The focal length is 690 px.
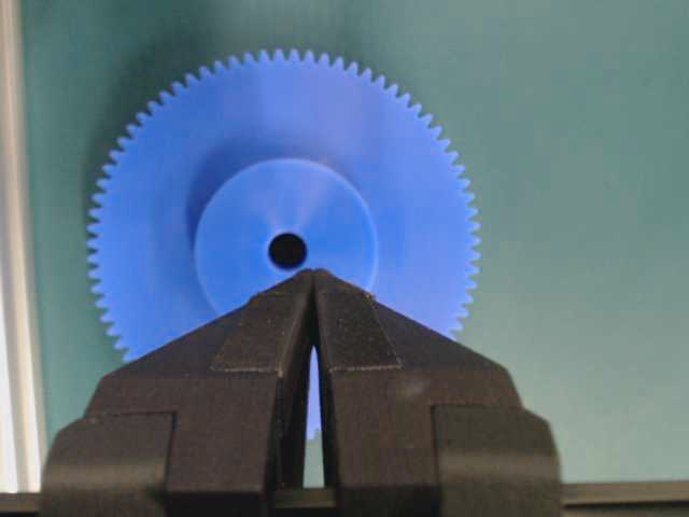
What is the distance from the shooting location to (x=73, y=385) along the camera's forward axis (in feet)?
0.770

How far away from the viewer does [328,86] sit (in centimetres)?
22.3

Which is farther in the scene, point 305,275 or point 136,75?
point 136,75

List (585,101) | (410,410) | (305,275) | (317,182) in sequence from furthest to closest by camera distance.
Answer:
(585,101)
(317,182)
(305,275)
(410,410)

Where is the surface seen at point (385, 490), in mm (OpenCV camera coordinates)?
(7, 29, 83)

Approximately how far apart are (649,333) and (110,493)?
0.220 meters

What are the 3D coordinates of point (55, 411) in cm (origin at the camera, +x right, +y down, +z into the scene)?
(-9.5, 5.4, 23.5)

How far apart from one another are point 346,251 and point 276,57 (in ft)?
0.217

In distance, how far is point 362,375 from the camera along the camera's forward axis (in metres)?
0.097

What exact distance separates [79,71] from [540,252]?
0.171 metres

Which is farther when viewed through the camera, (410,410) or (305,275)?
(305,275)

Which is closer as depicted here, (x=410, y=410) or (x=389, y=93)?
(x=410, y=410)

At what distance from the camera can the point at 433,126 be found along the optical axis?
0.779 feet

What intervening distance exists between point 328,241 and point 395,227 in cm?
2.4

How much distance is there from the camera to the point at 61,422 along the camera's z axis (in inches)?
9.28

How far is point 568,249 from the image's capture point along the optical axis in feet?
0.799

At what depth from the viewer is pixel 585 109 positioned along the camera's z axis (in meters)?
0.241

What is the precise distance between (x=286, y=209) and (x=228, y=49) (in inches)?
2.44

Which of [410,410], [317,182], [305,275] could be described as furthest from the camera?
[317,182]

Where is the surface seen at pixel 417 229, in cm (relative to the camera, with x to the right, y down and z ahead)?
(2.8, -0.8, 22.6)

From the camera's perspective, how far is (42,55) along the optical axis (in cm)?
22.8

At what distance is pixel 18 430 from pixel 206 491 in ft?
0.531

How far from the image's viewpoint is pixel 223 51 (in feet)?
0.760
